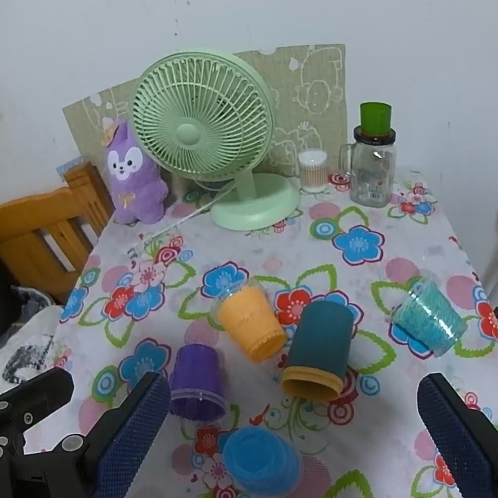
closer one? the blue cup at (262, 460) / the orange cup at (252, 319)
a) the blue cup
b) the orange cup
a) the blue cup
closer one? the flowered tablecloth at (398, 475) / the green cap at (375, 120)
a) the green cap
b) the flowered tablecloth
b) the flowered tablecloth
closer one? the green fan at (203, 122) / the purple cup at (198, 381)
a) the purple cup
b) the green fan
a) the purple cup
How wide does the hand have to open to take the orange cup at (252, 319)?
a) 0.061 meters
b) 0.043 meters
c) 0.085 meters
a) 0.061 meters
How long is the orange cup at (252, 319)?
a) 0.062 meters
b) 0.090 meters
b) 0.090 meters
